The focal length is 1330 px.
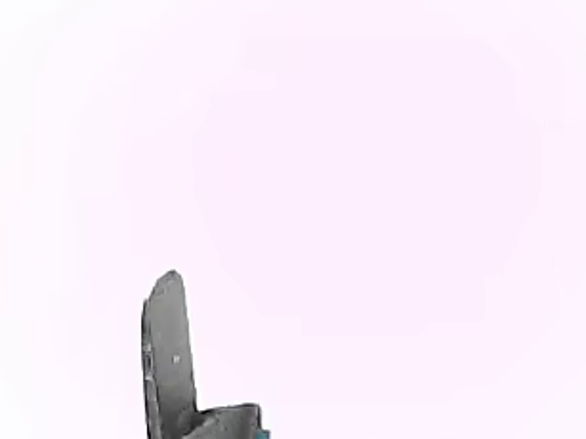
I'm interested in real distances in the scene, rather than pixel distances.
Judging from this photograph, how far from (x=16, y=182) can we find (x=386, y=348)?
0.479ft

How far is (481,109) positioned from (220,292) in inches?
3.75

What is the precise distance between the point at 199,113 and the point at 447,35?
8.2cm

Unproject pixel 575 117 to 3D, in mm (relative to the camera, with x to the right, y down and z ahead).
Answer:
(73, -26, 337)

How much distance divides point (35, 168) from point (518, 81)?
0.550ft

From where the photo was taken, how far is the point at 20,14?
43.6 cm

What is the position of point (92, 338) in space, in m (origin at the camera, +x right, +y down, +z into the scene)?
(-0.063, 0.038, 0.410)

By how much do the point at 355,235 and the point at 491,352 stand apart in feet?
0.168

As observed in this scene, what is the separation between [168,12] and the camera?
0.404 m

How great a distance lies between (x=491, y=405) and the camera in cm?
34.3

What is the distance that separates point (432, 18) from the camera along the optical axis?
0.359m

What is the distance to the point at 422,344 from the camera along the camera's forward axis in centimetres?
35.4

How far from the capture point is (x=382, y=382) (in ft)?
1.180

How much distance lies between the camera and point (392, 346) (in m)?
0.359

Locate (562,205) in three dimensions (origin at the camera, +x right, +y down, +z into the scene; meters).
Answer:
(0.069, -0.004, 0.337)

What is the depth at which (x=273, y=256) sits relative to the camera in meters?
0.379

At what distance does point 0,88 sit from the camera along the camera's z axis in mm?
438

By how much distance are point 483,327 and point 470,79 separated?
6.7 centimetres
